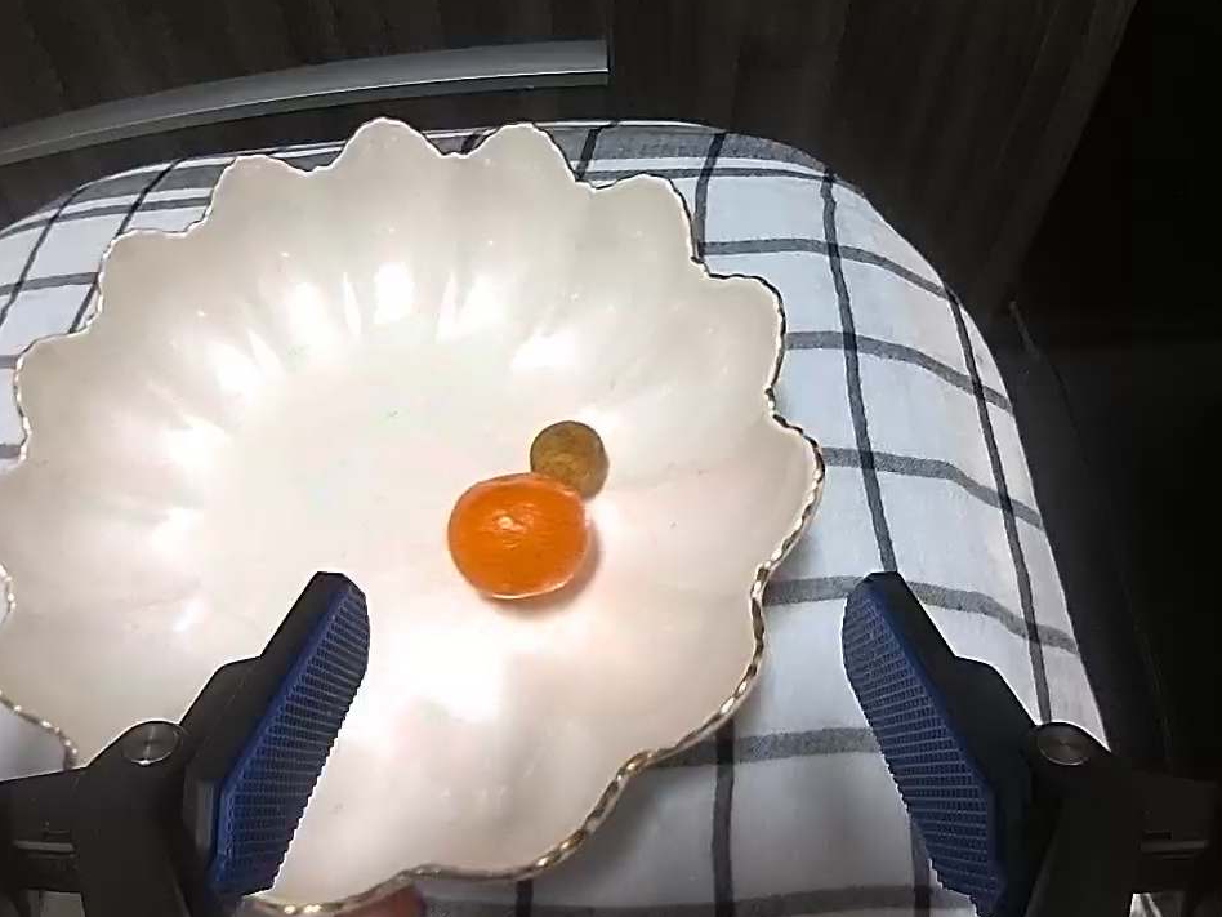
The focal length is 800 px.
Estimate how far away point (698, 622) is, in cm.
22.6
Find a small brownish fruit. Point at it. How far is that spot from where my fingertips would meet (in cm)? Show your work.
Where the fingertips would meet: pixel (615, 584), depth ≈ 12.9 cm
Small brownish fruit: pixel (570, 459), depth ≈ 26.8 cm
Ahead = object depth - fingertip depth = 26.8 - 12.9 = 13.9 cm
Right of the fingertips ≈ -1.4 cm
Down from the fingertips ≈ -0.5 cm
Total distance = sqrt(ahead^2 + right^2 + down^2) = sqrt(13.9^2 + (-1.4)^2 + (-0.5)^2) = 14.0 cm
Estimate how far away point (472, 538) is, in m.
0.24
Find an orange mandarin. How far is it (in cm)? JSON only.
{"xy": [522, 539], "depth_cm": 23.7}
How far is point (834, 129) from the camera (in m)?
0.63
